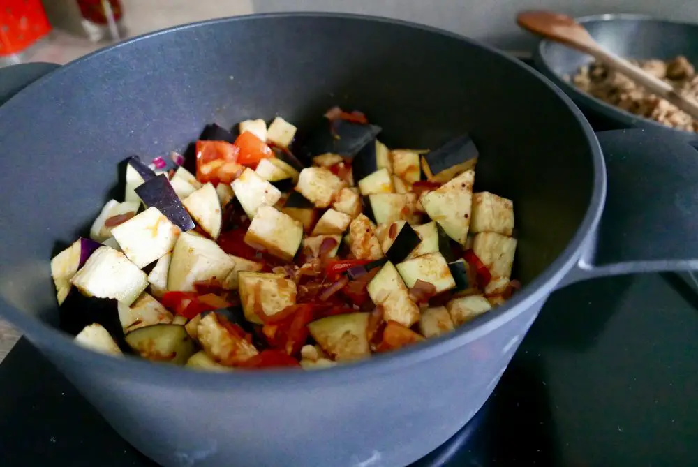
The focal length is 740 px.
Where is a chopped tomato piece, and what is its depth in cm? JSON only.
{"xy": [270, 360], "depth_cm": 27.6}
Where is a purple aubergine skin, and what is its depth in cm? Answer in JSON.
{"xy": [165, 201], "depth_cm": 34.5}
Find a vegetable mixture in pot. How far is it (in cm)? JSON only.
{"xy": [288, 250], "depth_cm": 34.5}
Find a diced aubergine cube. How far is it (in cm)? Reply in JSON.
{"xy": [338, 138], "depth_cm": 38.1}
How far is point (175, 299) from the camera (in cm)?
32.4
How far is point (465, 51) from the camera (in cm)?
34.0
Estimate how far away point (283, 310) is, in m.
0.301
